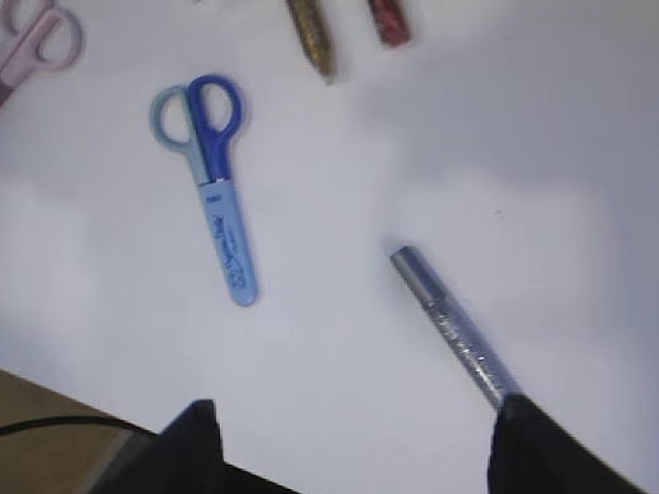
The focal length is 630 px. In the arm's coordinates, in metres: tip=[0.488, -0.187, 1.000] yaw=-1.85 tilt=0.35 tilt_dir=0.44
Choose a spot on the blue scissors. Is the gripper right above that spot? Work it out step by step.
Blue scissors: pixel (204, 150)
Going straight down, the gripper lands at: (438, 268)
Error right in the image ≈ -0.124 m
Error up in the image ≈ 0.059 m
Image right, in the arm's axes = (cos(yaw), sin(yaw)) = (cos(-1.85), sin(-1.85)) = (-0.276, -0.961)
Image up, in the arm's axes = (-sin(yaw), cos(yaw)) = (0.961, -0.276)
Move = error right × image right + error up × image up = -0.124 × (-0.276, -0.961) + 0.059 × (0.961, -0.276) = (0.091, 0.103) m
New position = tip + move = (0.488, -0.187) + (0.091, 0.103) = (0.579, -0.084) m
Distance to move = √(0.091² + 0.103²) = 0.137 m
Lined up (within 0.02 m)? 0.137 ≥ 0.02, so no
